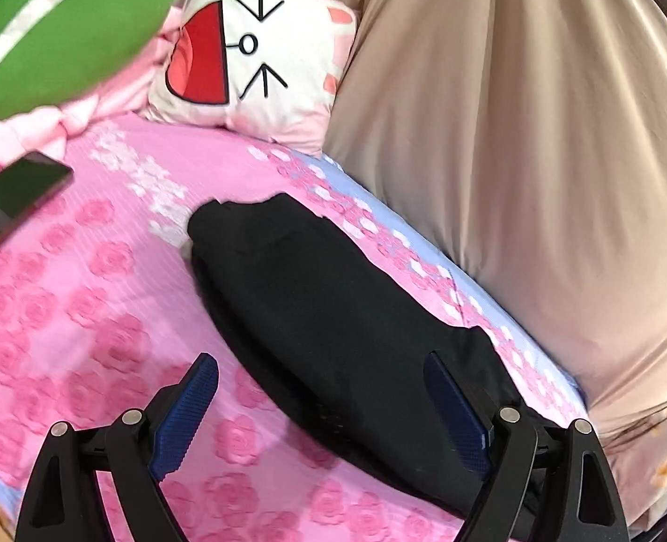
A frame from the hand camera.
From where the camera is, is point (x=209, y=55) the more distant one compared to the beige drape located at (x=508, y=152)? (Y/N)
N
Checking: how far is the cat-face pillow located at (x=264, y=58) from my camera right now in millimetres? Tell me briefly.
Estimated at 357 mm.
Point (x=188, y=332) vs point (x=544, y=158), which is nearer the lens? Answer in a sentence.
Pretty sure it's point (x=188, y=332).
